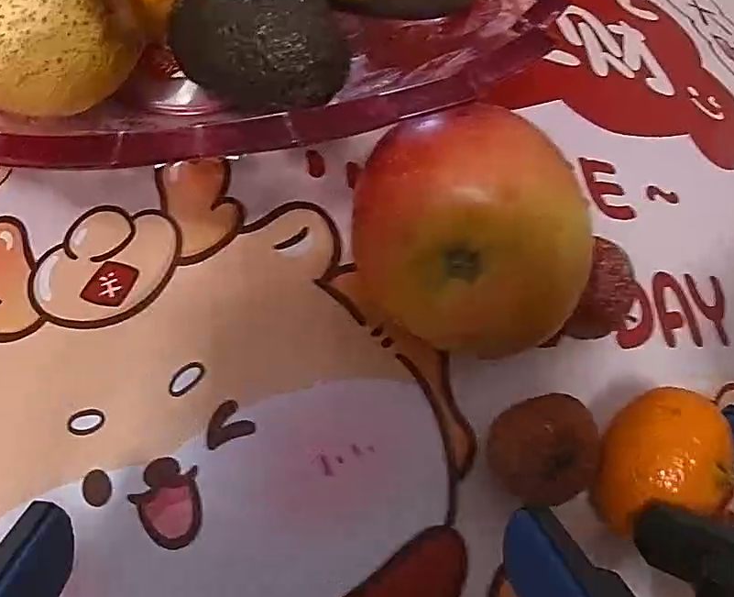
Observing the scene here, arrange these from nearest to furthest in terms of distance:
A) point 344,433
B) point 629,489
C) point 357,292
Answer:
1. point 629,489
2. point 344,433
3. point 357,292

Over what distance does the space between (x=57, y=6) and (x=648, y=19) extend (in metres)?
0.369

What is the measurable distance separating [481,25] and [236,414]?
0.156m

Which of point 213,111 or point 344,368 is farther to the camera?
point 213,111

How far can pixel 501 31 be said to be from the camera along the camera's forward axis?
0.524 ft

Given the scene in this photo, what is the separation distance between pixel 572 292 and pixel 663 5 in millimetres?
361

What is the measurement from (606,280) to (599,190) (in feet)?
0.245

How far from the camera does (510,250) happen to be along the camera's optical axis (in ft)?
0.442

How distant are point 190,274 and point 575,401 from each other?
0.122 m

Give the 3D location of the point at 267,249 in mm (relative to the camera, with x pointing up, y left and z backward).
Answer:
(16, 32, -182)

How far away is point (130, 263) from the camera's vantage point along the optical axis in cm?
17.2

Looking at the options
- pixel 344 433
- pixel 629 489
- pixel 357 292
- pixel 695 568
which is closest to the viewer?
pixel 695 568

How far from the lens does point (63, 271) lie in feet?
0.548

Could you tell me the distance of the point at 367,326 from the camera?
0.174 m

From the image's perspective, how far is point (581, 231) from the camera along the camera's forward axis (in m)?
0.141

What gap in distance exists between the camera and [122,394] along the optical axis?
0.151 m

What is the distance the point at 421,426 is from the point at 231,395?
2.19 inches

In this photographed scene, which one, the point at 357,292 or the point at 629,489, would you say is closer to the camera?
the point at 629,489

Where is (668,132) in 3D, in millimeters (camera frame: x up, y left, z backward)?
(90, -162, -260)

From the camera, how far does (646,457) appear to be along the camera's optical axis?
130mm

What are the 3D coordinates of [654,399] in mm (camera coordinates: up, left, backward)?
(-25, -81, -140)

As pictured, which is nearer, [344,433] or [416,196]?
[416,196]

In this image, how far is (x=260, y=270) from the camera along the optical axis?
17.8 centimetres
